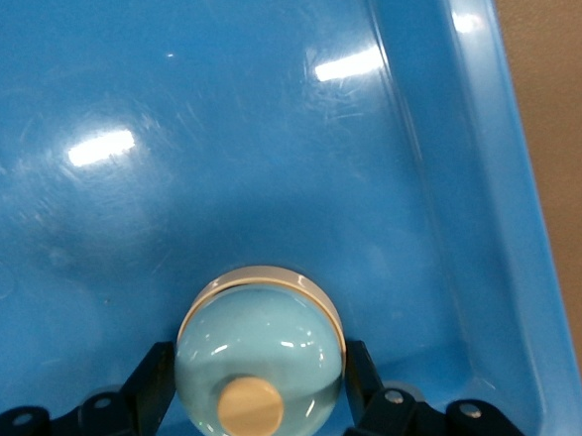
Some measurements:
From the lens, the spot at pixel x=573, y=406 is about 4.9 inches away.
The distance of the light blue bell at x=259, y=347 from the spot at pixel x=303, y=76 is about 3.7 inches.
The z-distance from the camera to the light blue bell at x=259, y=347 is 4.7 inches.
